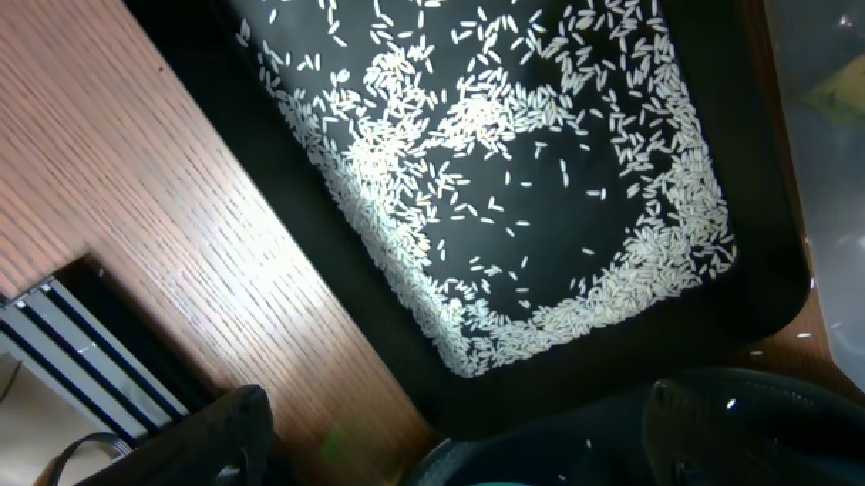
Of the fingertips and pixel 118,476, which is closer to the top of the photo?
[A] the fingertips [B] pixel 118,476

A

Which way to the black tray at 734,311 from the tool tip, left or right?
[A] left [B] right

B

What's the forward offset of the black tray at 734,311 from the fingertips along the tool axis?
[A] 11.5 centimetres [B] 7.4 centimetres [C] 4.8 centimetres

A

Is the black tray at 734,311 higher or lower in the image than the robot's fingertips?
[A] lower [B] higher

B

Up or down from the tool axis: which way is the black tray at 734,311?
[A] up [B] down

B

